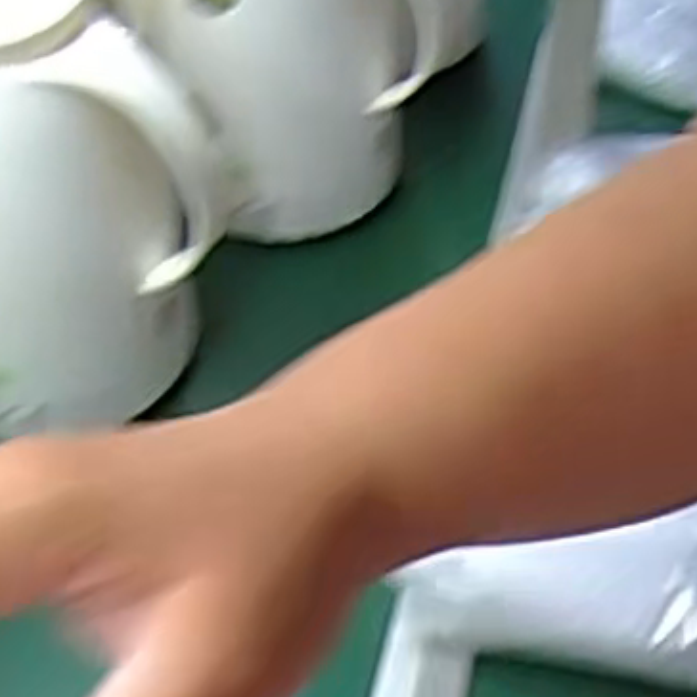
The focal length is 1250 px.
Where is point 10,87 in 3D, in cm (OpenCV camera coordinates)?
(-15.8, -12.2, 56.7)

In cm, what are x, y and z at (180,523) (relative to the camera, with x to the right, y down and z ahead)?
(-3.2, 3.3, 24.6)

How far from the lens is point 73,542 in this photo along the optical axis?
0.777ft

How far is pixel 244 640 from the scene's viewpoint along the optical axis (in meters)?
0.24

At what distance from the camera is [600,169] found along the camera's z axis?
73.0cm

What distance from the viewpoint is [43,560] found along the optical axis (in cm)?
23.5

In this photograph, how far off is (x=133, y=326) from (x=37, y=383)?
5.9cm

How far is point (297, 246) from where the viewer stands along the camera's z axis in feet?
2.72

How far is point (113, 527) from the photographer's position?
240mm

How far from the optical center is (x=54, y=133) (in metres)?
0.58

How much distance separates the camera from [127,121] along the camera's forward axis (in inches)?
23.29

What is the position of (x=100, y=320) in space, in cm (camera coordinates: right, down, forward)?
(-13.3, -1.6, 67.1)

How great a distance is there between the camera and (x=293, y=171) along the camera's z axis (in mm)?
801
